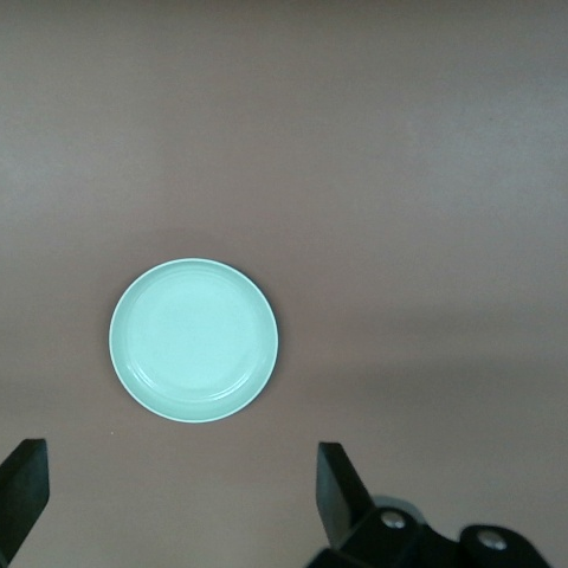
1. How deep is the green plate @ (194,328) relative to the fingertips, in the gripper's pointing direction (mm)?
About 392 millimetres.
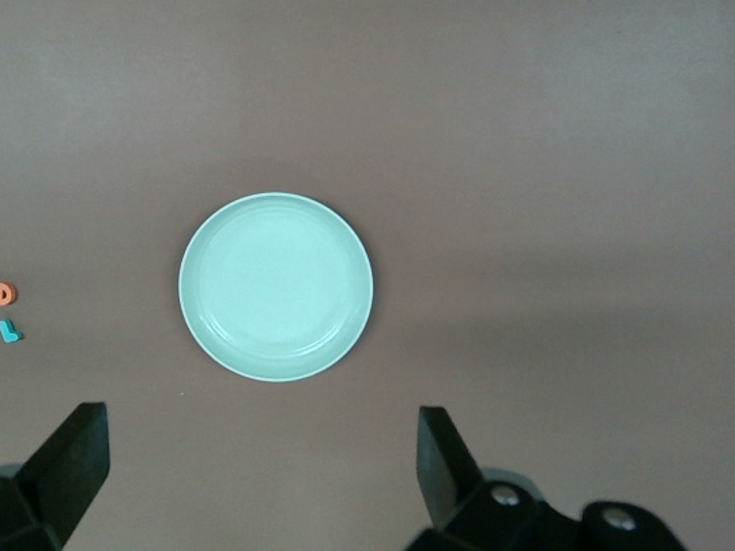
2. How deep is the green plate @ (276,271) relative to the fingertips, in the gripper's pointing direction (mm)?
About 391 millimetres.
